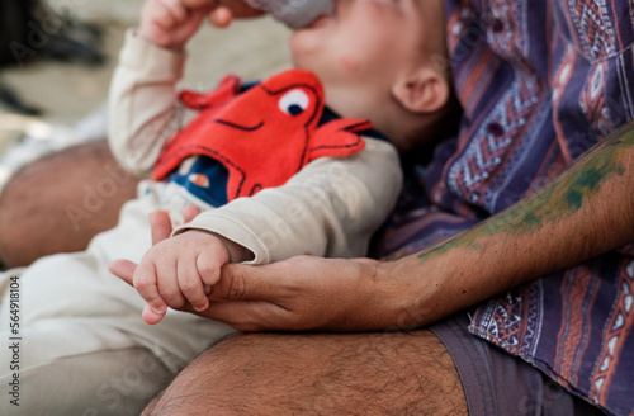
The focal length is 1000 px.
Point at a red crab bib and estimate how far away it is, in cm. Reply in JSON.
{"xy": [261, 131], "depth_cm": 85.5}
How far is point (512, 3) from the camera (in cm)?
82.0
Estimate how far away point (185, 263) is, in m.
0.648
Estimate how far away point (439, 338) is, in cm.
70.1
